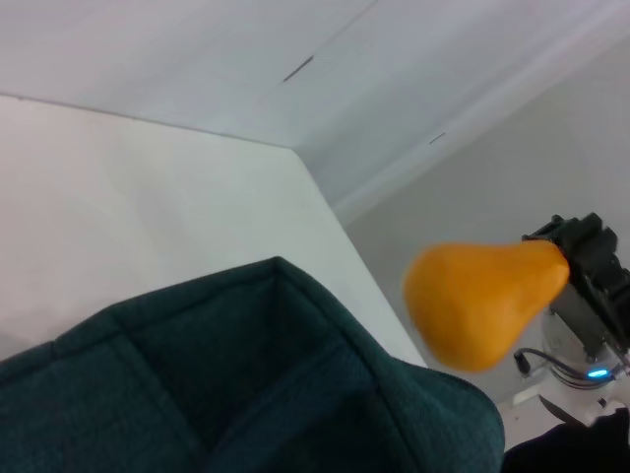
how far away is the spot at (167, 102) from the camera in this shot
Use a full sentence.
Seen from the camera, the spot at (167, 102) lies at a depth of 58.3cm.
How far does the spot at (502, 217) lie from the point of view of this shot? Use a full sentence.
The spot at (502, 217) lies at roughly 151.9cm from the camera.
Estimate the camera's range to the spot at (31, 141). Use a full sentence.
The spot at (31, 141) appears at a camera distance of 45.2cm.
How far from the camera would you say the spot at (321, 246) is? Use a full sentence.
The spot at (321, 246) lies at roughly 80.7cm from the camera.
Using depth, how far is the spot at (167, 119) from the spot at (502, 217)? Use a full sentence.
The spot at (502, 217) lies at a distance from the spot at (167, 119) of about 110.4cm.
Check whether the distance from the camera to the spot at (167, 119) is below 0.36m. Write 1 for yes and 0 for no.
0
